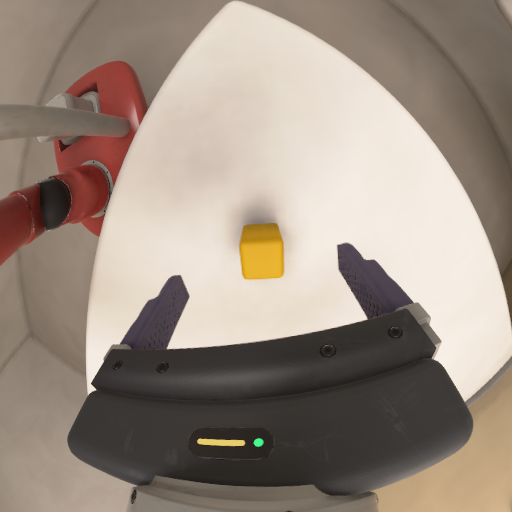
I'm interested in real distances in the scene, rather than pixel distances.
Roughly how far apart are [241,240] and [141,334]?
114 millimetres

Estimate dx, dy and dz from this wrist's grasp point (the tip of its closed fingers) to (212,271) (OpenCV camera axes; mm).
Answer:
(-53, 7, 104)

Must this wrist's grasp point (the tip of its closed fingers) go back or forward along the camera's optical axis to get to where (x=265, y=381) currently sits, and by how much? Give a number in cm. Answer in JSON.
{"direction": "back", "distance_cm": 10.2}

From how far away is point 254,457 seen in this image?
0.031m

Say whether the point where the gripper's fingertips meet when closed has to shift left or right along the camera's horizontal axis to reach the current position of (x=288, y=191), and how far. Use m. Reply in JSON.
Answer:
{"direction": "right", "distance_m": 0.031}

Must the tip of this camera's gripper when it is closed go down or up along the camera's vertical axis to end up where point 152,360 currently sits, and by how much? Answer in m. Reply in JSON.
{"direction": "down", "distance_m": 0.024}

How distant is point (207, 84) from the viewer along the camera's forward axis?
169mm

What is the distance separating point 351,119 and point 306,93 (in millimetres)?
53

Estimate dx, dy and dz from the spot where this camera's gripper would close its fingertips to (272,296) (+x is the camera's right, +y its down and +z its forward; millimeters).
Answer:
(18, 39, 118)

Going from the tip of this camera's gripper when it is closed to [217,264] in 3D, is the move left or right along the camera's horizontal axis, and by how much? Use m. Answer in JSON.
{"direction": "left", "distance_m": 0.046}

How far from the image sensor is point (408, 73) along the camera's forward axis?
639 mm

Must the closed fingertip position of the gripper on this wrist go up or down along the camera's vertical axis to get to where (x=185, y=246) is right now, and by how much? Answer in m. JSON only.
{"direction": "up", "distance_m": 0.022}

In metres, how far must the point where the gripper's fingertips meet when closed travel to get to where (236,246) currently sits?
0.096

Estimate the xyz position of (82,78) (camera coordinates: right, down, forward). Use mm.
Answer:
(-496, -508, 343)

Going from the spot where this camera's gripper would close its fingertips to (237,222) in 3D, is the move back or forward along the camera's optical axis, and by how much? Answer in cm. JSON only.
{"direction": "forward", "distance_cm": 7.9}

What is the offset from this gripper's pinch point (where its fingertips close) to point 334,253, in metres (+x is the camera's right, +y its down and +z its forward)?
(0.089, -0.014, 0.093)

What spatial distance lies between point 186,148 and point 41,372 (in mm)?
2814

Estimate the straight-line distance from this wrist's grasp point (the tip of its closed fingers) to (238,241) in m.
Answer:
0.094

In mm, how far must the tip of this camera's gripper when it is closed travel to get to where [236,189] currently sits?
104

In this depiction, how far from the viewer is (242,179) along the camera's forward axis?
0.212 metres
